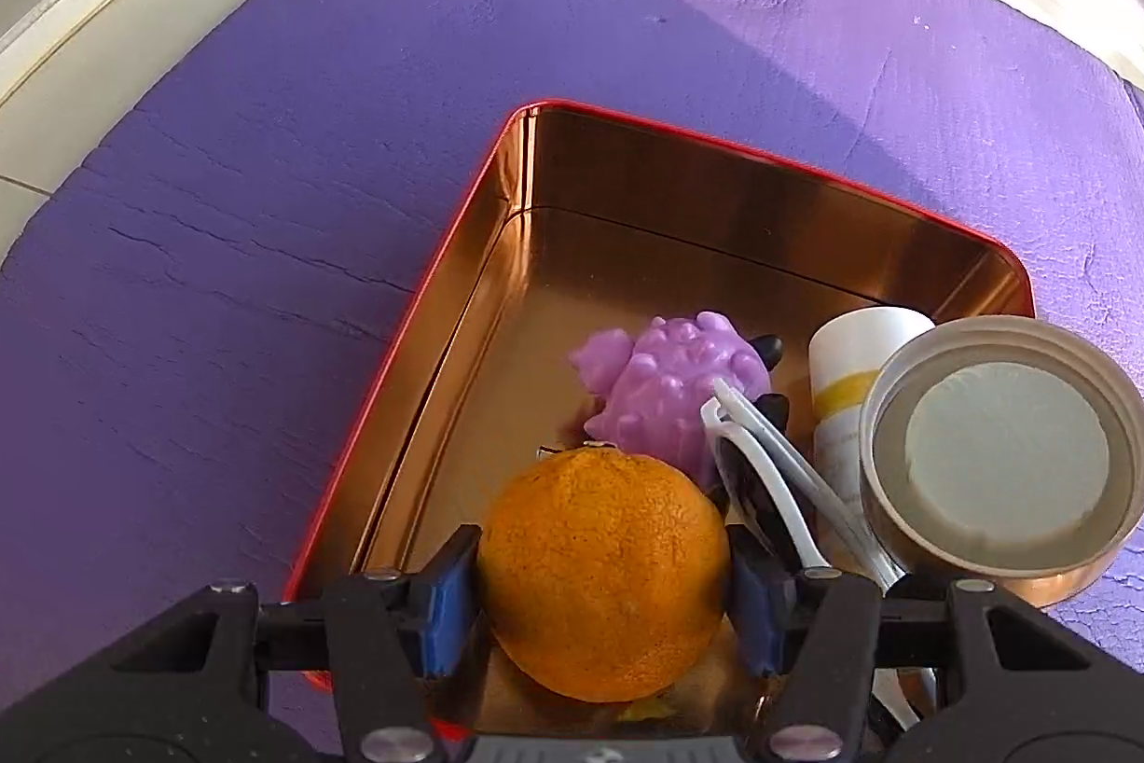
Width of the orange fruit please. Answer in centimeters. Round it. Digits only.
5

What is the distance between the camera and the orange fruit in centimeters? Round it. Digits only.
12

the depth at the purple toy in centimeters? Round it. Digits only.
18

